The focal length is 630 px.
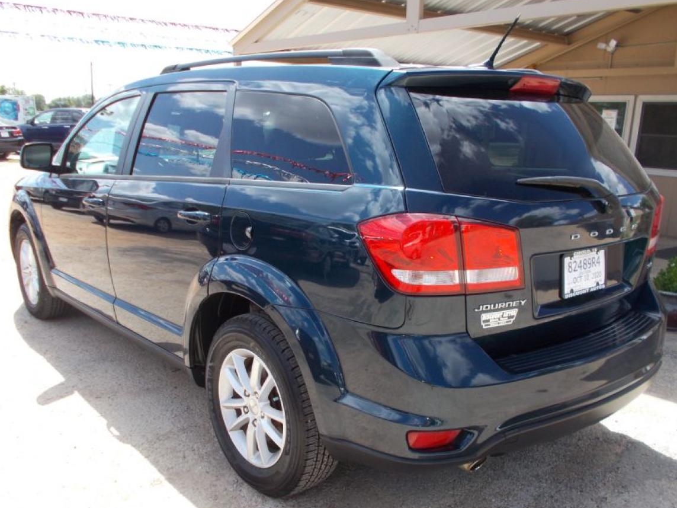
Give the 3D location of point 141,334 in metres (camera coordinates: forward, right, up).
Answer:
(3.58, -1.12, -0.46)

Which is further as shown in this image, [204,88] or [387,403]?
[204,88]

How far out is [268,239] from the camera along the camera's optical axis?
2563 mm

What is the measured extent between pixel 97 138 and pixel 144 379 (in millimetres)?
1606

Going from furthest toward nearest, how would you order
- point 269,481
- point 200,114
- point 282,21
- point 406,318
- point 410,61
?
point 410,61, point 282,21, point 200,114, point 269,481, point 406,318

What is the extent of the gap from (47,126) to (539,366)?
74.6ft

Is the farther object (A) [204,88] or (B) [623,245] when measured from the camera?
(A) [204,88]

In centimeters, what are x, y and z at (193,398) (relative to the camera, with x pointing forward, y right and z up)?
(377, -87, -87)

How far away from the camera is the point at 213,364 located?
2.94 meters

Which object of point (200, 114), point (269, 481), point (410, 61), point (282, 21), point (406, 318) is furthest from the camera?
point (410, 61)

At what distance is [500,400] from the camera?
2.18m

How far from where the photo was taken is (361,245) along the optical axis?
7.24ft

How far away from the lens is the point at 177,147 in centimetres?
330

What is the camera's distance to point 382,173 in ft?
7.41

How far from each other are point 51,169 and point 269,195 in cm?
258

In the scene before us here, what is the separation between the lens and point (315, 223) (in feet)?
7.78

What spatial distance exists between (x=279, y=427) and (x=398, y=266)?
102 centimetres

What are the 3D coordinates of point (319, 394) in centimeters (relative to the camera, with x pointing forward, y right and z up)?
(236, -7, -53)

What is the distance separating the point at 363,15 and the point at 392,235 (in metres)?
7.37

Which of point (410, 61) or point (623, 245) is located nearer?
point (623, 245)

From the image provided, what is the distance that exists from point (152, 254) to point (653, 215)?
246cm

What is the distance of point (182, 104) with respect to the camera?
3.36 metres

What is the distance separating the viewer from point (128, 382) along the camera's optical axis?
3984mm
